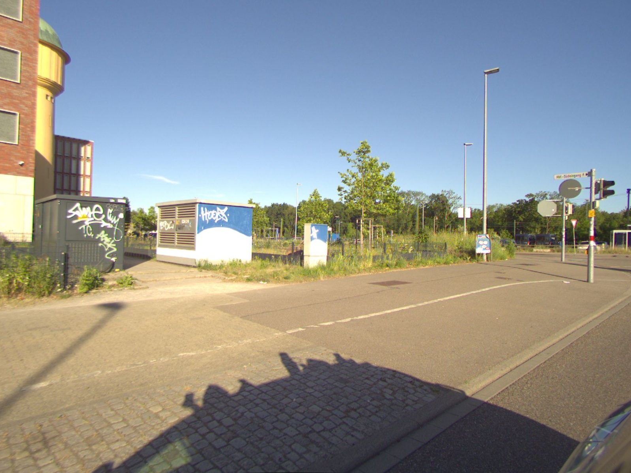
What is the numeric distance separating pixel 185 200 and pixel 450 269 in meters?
8.79

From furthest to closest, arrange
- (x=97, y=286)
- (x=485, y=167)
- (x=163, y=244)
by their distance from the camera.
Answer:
(x=485, y=167)
(x=163, y=244)
(x=97, y=286)

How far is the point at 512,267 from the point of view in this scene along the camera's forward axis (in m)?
14.4

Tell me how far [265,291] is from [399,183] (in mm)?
20009

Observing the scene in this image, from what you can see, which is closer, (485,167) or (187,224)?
(187,224)

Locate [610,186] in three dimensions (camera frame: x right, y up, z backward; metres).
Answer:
(8.89, 1.47, -12.37)

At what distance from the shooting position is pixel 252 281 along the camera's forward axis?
983 cm

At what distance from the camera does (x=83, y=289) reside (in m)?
7.46

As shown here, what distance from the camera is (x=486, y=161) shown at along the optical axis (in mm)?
18743

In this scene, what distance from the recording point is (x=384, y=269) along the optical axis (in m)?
12.9

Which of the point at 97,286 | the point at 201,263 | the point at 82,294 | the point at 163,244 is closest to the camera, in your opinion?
the point at 82,294

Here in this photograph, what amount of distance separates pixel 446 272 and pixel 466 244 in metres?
11.2

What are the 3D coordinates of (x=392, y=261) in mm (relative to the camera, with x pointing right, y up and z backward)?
(2636, -837, -13762)

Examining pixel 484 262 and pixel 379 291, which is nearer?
pixel 379 291

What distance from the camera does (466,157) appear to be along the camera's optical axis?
1289 inches

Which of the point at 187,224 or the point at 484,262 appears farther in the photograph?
the point at 484,262

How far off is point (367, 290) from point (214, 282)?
3.77 m

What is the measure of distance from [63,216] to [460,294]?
9.21 m

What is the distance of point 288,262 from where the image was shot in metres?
12.5

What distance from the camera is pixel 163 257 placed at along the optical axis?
1285cm

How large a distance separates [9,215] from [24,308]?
16.6 m

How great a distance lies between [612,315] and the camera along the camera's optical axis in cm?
755

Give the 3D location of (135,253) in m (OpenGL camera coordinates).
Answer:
(-7.22, -0.65, -15.25)
